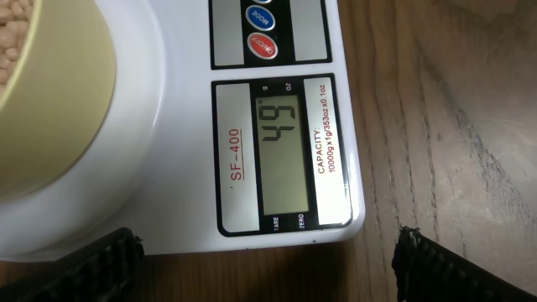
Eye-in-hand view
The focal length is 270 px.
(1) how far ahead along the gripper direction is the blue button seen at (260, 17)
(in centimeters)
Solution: 7.4 centimeters.
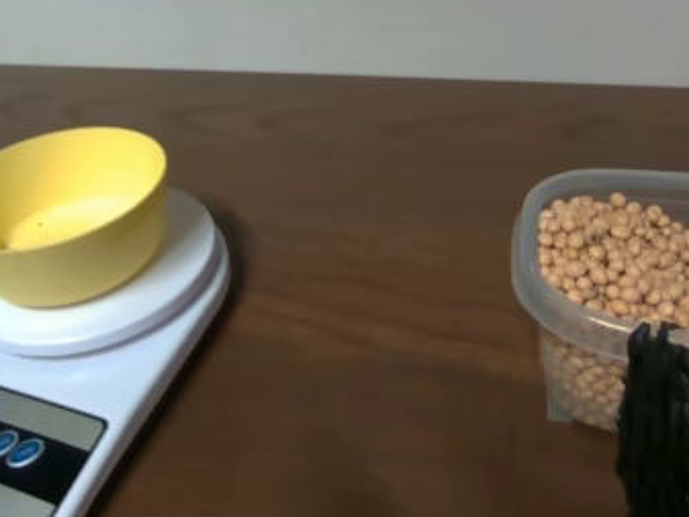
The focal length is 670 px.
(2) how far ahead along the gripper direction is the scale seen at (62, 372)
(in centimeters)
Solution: 17.0 centimeters.
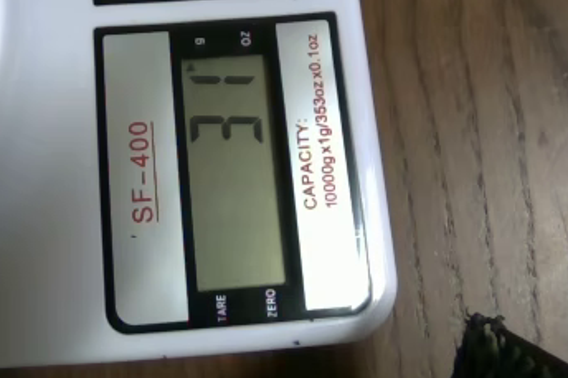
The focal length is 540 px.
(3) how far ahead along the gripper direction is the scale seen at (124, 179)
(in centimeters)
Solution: 3.3 centimeters.
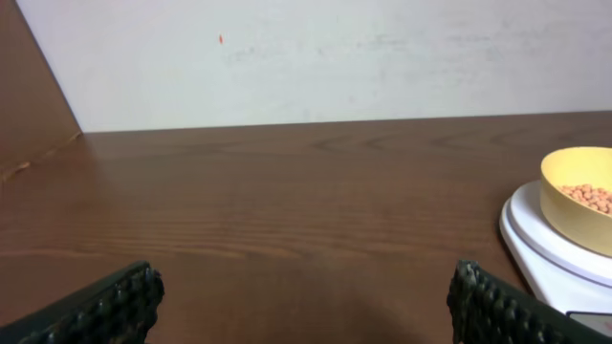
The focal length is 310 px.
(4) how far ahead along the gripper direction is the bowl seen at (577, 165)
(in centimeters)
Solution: 20.2 centimeters.
